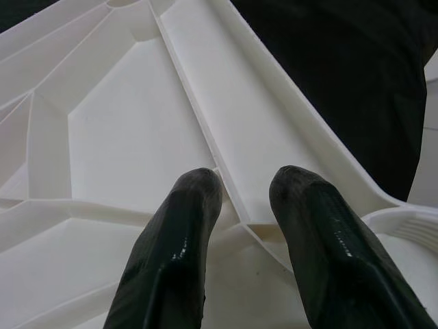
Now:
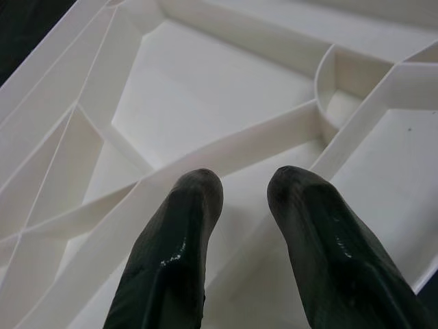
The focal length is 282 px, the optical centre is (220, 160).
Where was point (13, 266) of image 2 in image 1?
out of view
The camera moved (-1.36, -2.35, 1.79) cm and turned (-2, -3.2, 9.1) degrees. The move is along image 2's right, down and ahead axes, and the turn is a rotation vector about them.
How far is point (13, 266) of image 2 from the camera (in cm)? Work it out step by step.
Match in image 1: out of view, so can't triangulate
Depth ≈ 15.0 cm
